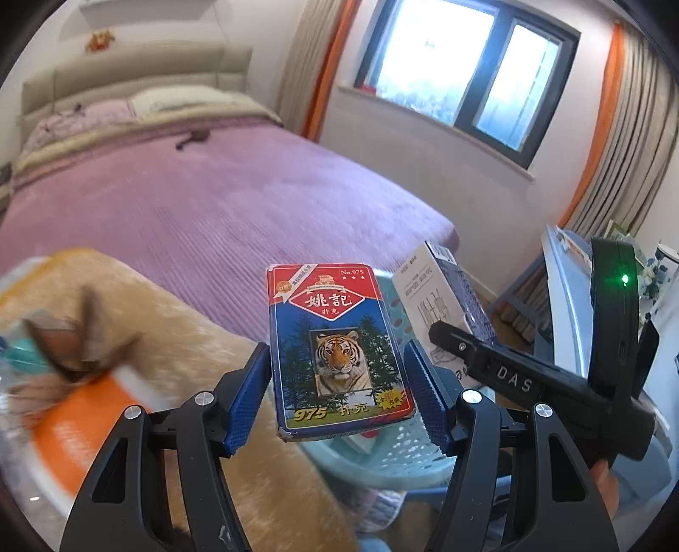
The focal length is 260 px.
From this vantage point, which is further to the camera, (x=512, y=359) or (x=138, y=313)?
(x=138, y=313)

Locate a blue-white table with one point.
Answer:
(565,297)

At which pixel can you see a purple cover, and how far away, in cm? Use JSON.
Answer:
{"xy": [221, 204], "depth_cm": 65.6}

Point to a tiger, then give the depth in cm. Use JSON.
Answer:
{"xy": [338, 348], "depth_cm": 11.1}

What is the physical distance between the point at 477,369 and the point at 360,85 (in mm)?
2287

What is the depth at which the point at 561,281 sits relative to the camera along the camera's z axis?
625mm

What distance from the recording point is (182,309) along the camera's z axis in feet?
0.626

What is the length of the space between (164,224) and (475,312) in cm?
66.2

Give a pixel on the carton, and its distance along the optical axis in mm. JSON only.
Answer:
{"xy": [441, 306], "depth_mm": 183}

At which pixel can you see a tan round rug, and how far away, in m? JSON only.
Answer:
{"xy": [204, 361], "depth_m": 0.164}

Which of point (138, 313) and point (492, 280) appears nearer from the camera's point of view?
point (138, 313)

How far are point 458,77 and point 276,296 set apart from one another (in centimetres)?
201.3

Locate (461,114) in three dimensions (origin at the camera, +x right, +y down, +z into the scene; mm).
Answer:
(833, -1143, 1371)

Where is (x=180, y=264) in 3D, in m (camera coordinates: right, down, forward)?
(-0.326, -0.034, 0.461)

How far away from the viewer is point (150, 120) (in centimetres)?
88.2

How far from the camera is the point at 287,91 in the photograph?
1905 millimetres

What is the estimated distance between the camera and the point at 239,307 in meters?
0.439

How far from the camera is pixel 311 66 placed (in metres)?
1.626

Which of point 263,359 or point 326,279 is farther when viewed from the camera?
point 326,279

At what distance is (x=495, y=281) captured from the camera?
1.604m

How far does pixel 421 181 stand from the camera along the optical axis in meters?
1.687

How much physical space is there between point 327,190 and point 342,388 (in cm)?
88.7
